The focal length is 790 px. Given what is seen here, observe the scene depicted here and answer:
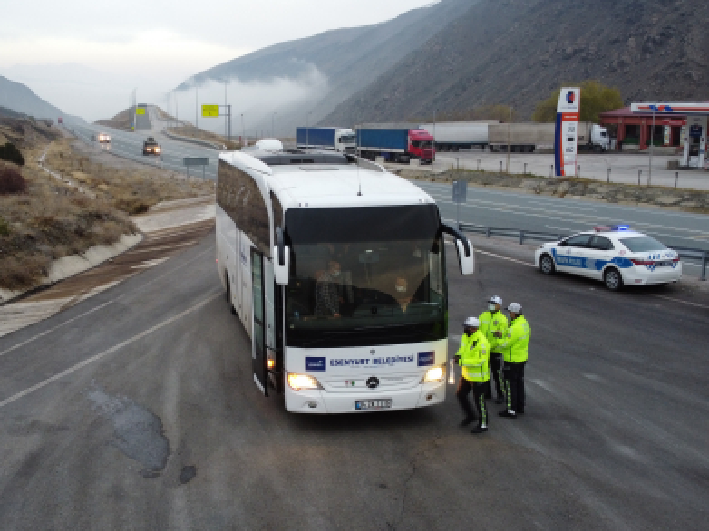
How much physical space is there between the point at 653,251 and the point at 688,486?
12961 mm

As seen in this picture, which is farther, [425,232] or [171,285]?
[171,285]

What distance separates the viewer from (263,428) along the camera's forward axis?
11.3 m

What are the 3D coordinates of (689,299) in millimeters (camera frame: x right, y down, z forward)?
(8492, 885, 20816)

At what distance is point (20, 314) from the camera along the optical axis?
1937cm

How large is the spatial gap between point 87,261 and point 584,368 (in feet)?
60.7

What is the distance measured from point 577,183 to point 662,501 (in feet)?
147

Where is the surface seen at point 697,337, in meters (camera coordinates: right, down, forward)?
(7.03, 1.50, 16.87)

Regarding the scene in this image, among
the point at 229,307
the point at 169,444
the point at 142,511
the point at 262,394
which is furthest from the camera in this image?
the point at 229,307

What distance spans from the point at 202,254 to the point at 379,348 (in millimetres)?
19584

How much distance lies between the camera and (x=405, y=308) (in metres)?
10.8

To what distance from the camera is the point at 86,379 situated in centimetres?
1361

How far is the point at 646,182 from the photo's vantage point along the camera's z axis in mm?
54467

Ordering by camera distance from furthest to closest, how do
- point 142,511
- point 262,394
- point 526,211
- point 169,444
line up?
point 526,211 > point 262,394 > point 169,444 > point 142,511

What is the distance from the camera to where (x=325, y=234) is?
10.9 meters

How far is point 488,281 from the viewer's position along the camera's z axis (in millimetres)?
23540

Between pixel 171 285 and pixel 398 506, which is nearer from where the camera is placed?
pixel 398 506

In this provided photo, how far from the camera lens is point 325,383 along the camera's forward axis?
1071 centimetres

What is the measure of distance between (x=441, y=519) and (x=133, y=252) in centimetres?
2456

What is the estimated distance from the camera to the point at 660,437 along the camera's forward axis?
11149 mm

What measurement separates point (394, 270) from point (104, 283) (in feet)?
49.5

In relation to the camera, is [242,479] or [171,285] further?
[171,285]

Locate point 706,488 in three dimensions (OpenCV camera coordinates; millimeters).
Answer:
(4081, 2602, 9506)
